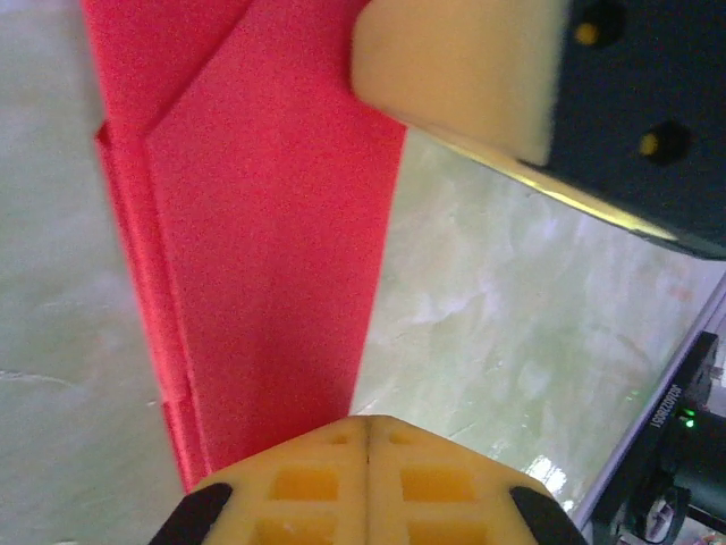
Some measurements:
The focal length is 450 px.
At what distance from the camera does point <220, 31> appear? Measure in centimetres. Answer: Roughly 6.6 cm.
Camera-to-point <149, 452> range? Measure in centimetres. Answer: It's roughly 7.3 cm from the lens.
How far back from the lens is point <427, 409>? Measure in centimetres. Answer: That's 12.2 cm.
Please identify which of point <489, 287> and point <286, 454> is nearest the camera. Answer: That would be point <286, 454>.
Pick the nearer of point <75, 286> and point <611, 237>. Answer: Closer: point <75, 286>
